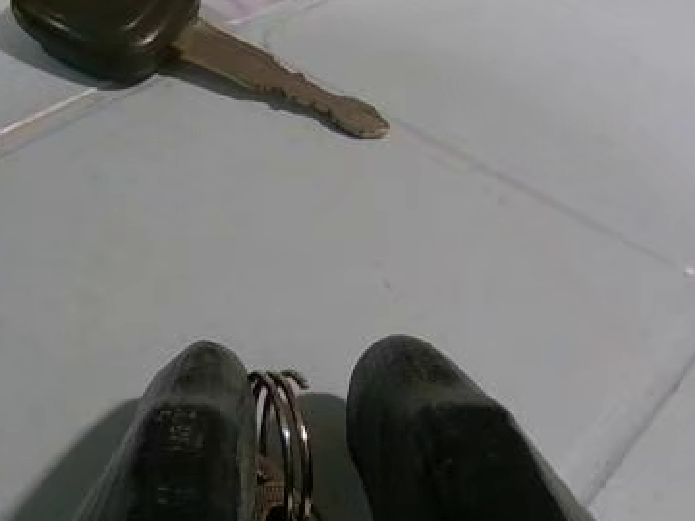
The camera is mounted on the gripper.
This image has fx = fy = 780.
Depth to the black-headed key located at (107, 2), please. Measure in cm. 15.8 cm
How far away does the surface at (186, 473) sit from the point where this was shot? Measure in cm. 6.6 cm
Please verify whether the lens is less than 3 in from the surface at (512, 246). No
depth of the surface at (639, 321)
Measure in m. 0.141 m
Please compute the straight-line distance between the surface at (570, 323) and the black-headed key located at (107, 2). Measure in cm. 10.9 cm
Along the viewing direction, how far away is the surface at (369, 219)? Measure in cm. 14.6 cm
